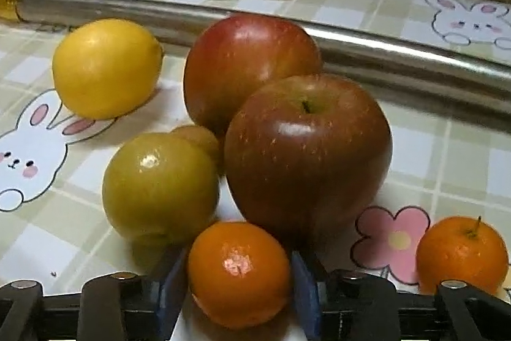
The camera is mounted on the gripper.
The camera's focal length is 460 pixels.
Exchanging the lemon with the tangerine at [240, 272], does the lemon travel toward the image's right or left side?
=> right
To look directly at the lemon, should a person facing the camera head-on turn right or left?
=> right
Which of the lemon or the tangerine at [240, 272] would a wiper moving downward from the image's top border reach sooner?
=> the lemon
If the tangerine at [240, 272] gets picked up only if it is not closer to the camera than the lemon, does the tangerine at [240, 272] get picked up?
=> no
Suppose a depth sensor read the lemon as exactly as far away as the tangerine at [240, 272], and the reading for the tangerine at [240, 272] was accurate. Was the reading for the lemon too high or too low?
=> too low
